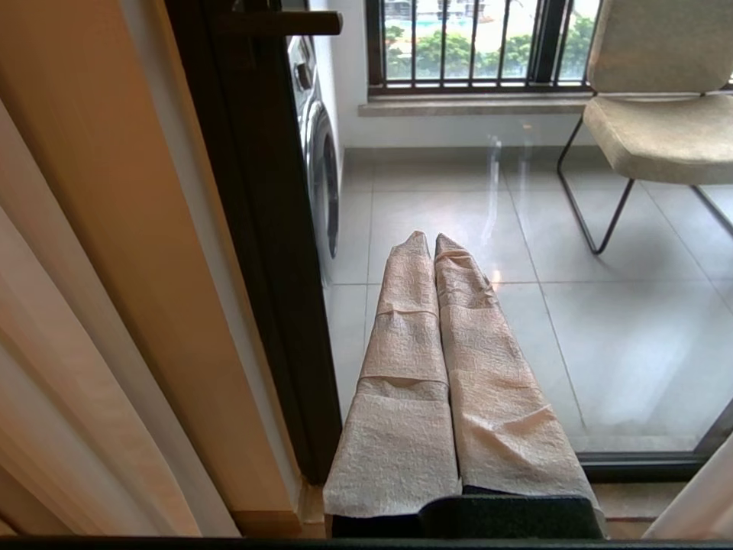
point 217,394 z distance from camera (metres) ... 0.787
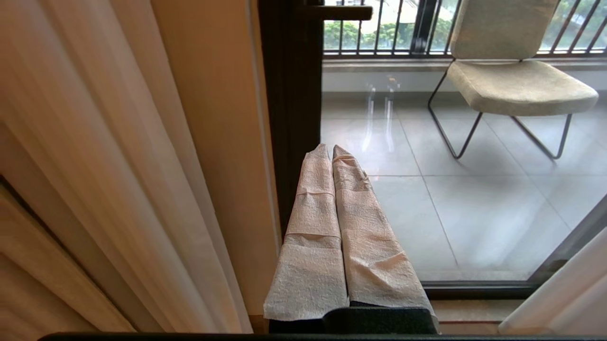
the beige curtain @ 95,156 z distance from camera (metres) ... 0.422
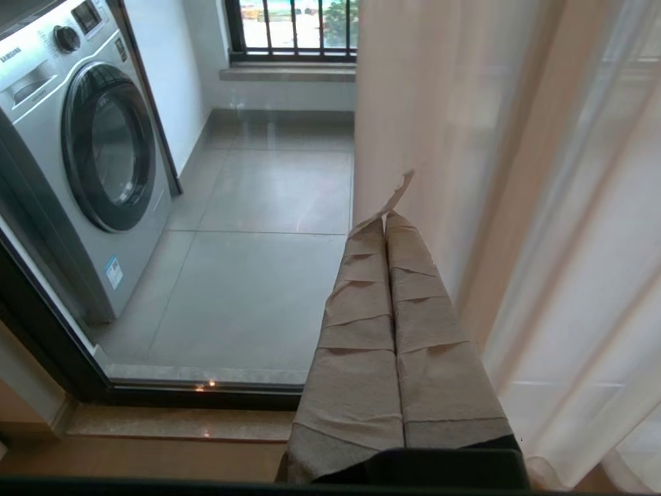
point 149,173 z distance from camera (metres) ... 1.422
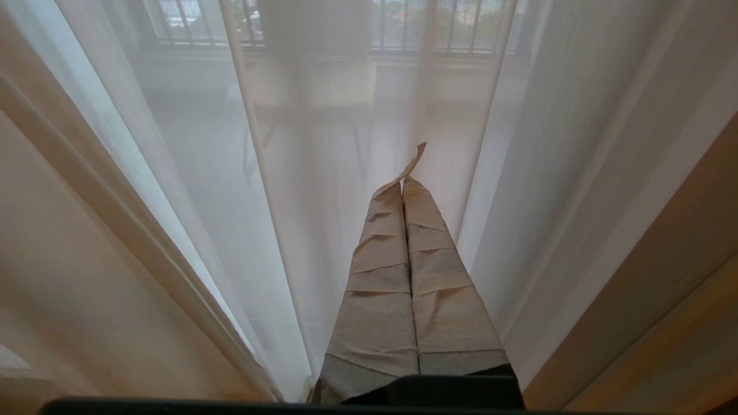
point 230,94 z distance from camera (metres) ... 0.560
